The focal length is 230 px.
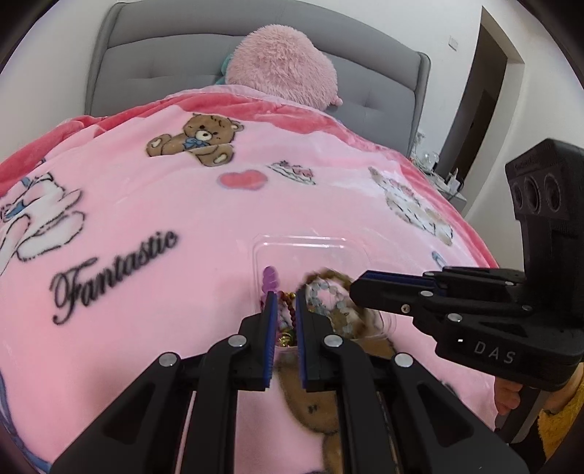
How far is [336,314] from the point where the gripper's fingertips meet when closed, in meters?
0.100

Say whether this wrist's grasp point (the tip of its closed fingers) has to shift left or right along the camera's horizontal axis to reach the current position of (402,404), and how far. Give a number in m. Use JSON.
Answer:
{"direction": "right", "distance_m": 0.034}

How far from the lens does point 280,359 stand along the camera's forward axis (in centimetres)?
16.8

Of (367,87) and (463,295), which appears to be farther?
(367,87)

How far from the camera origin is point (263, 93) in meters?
0.565

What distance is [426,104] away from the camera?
954 mm

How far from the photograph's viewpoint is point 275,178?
36.6 centimetres

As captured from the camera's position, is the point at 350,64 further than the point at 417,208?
Yes

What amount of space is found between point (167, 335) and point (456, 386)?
0.296 meters

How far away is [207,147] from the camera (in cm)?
37.2

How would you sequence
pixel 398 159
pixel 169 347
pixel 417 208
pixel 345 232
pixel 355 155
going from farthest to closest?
pixel 398 159
pixel 355 155
pixel 417 208
pixel 345 232
pixel 169 347

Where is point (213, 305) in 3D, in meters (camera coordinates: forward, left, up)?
(0.187, 0.067, -0.053)

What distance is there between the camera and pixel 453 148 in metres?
2.817

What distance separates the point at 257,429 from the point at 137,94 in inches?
38.95

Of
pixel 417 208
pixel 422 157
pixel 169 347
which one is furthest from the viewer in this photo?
pixel 422 157

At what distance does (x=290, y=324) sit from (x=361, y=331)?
0.073 m

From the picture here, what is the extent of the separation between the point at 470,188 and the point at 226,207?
7.928 feet

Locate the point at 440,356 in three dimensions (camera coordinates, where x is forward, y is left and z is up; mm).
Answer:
(73, -66, -49)

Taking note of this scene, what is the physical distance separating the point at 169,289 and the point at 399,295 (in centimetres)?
18.3

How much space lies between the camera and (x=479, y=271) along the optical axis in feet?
0.389

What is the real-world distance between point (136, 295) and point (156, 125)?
0.407 meters

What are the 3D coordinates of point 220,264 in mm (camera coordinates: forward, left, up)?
(217, 69, -19)

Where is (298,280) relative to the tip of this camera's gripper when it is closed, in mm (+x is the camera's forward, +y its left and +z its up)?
(102, -10, -2)

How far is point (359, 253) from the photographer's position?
28.4 centimetres

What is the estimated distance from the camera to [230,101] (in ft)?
1.613

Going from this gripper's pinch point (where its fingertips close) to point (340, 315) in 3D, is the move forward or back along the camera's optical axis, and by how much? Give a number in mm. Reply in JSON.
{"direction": "forward", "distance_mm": 82}

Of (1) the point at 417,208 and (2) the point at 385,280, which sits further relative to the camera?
(1) the point at 417,208
